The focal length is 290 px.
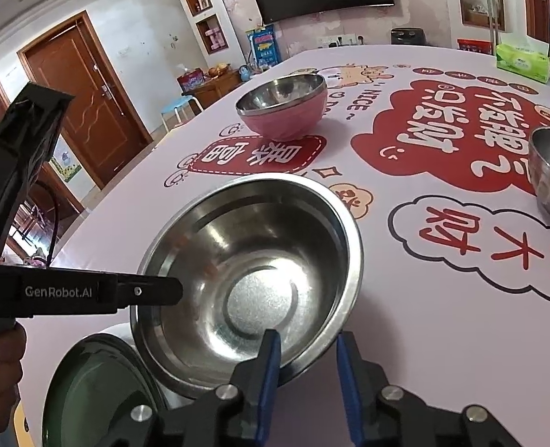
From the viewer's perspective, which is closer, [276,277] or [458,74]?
[276,277]

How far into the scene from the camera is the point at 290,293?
187 millimetres

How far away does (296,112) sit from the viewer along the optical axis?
0.320m

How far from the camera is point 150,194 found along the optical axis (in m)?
0.412

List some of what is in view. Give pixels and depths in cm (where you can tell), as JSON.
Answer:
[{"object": "steel liner", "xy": [281, 105], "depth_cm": 31.1}, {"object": "dark green plate", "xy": [89, 409], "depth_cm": 15.0}, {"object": "large steel bowl", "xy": [251, 279], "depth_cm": 20.6}, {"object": "white plate", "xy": [121, 333]}, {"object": "tissue box", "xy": [523, 61]}]

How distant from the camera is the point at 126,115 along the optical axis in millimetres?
3092

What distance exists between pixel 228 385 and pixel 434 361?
0.126 m

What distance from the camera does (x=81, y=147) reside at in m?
2.746

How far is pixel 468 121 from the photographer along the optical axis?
0.299m

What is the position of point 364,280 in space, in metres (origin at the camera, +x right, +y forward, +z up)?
(0.063, 0.191, -0.040)

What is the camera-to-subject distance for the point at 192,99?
2354mm

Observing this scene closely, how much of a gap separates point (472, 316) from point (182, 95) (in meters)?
2.861

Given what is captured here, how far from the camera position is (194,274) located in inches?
8.23

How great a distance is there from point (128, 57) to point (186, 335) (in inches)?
151.95

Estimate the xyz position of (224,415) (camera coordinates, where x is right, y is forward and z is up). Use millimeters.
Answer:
(-16, 67, -54)

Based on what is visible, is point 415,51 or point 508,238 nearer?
point 508,238

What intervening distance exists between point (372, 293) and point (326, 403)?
3.18 inches

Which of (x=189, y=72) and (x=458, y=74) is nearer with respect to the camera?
(x=458, y=74)
